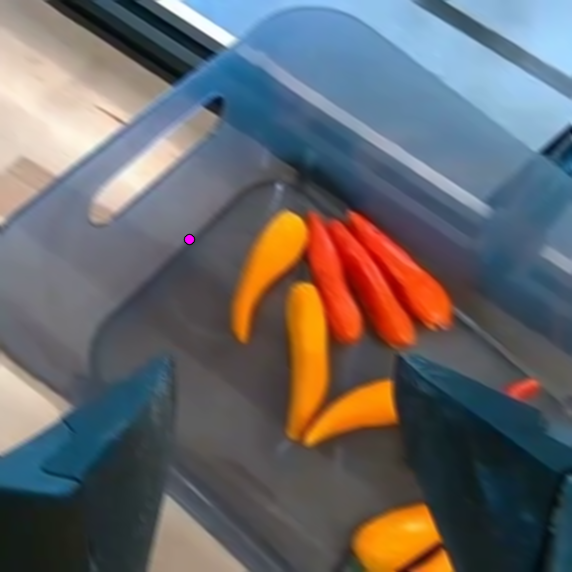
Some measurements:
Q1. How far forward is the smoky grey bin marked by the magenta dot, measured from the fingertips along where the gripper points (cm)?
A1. Something like 11.2 centimetres.

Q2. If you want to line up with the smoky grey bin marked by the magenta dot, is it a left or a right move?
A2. That's left.

